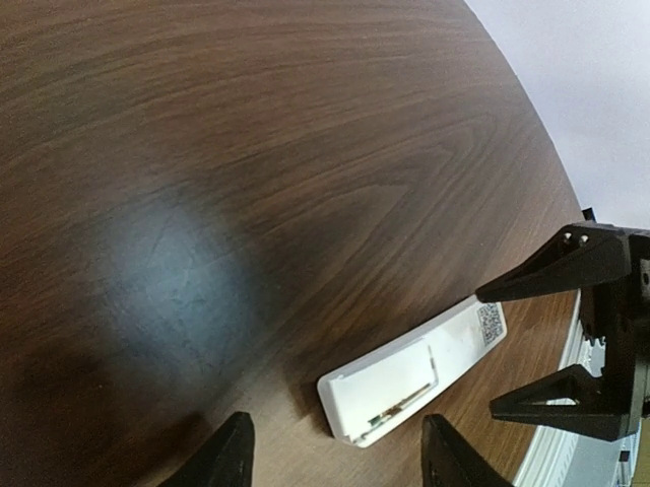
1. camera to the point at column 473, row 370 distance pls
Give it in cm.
around 22.2cm
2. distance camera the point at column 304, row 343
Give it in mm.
around 154mm
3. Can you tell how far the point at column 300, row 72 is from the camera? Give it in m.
around 0.194m
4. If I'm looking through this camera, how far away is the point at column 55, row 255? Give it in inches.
around 4.0in
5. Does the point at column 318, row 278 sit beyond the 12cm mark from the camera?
yes
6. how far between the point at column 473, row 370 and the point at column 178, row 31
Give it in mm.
around 290mm
